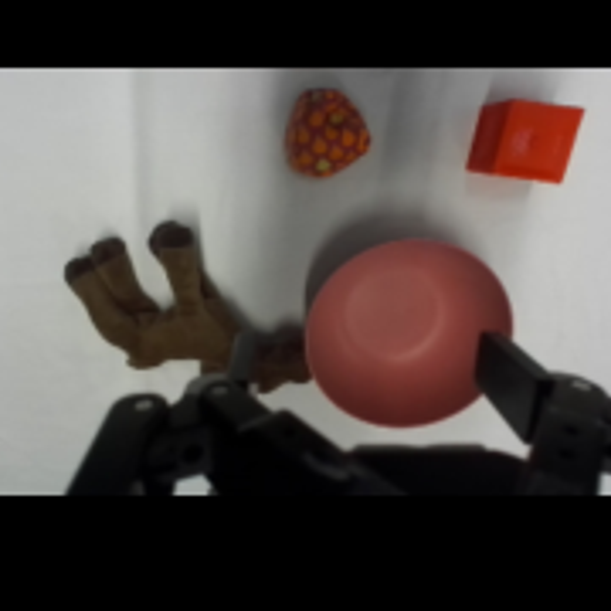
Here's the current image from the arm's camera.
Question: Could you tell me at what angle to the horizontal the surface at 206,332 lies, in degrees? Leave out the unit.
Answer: 15

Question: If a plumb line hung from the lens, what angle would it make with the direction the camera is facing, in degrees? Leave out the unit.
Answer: 19

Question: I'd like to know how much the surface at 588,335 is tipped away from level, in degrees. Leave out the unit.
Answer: 0

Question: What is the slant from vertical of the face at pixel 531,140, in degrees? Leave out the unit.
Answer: 88

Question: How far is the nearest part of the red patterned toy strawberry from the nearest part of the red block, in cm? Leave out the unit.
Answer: 9.5

